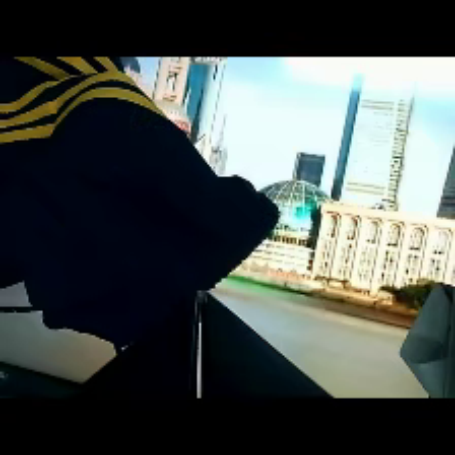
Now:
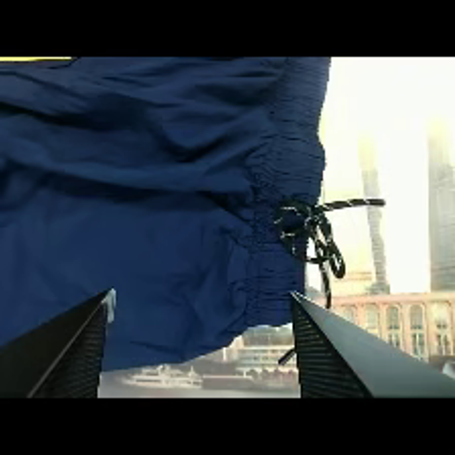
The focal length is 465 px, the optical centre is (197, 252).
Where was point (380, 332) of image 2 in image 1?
[379, 246]
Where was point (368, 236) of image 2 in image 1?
[390, 152]
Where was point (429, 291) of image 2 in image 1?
[435, 217]
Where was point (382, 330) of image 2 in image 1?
[381, 245]
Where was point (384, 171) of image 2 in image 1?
[424, 88]
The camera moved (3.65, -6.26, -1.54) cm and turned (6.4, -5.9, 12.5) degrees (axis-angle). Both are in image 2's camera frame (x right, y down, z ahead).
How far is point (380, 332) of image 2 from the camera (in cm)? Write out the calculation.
Same point in image 1: (379, 246)
Lens distortion: small
Corrected for the turn = (379, 246) rotated by (-6.4, 5.9, -12.5) degrees = (436, 252)
Disparity in y = 252 − 332 = -80 px
Pixels from centre = 252 − 252 = 0 px
Depth = (focal length × move down − pixels from centre × move ahead) / disparity = (465 × (-6.26) − 0 × (-1.54)) / (-80) = (-2910.9 − 0) / (-80) = -2910.9 / (-80) = 36.4 cm
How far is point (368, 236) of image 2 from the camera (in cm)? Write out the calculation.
Same point in image 1: (390, 152)
Lens distortion: small
Corrected for the turn = (390, 152) rotated by (-6.4, 5.9, -12.5) degrees = (421, 156)
Disparity in y = 156 − 236 = -80 px
Pixels from centre = 156 − 252 = -96 px
Depth = (focal length × move down − pixels from centre × move ahead) / disparity = (465 × (-6.26) − (-96) × (-1.54)) / (-80) = (-2910.9 − 147.84) / (-80) = -3058.74 / (-80) = 38.2 cm
